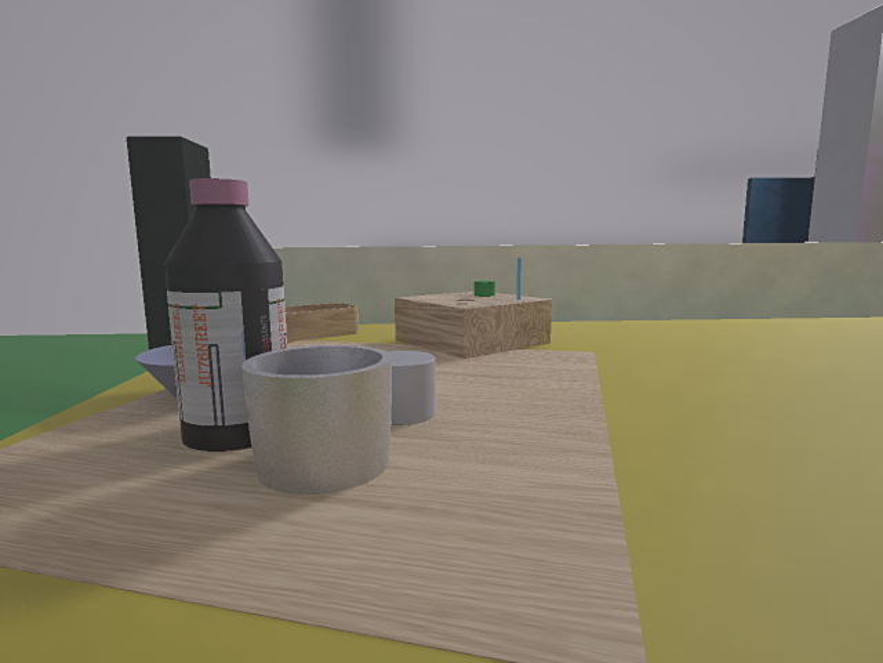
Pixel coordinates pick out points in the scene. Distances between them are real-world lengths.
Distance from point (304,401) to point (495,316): 32cm
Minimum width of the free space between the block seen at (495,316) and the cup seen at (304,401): 22cm
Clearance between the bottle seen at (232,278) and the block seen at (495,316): 21cm
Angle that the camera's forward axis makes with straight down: 80°
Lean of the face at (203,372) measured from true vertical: 0°
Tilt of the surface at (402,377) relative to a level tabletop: 90°
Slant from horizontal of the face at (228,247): 58°
